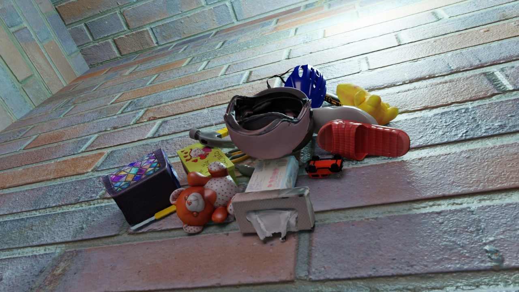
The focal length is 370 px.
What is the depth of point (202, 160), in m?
1.076
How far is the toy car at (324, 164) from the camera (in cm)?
96.4
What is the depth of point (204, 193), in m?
0.913
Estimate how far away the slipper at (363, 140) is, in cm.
96.7
